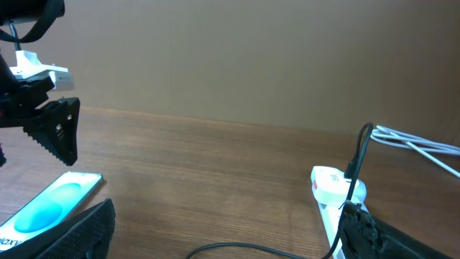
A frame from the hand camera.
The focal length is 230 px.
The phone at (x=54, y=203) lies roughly 341 millimetres from the fingertips.
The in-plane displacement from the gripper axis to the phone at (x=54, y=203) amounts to 243 millimetres to the left and 159 millimetres down.
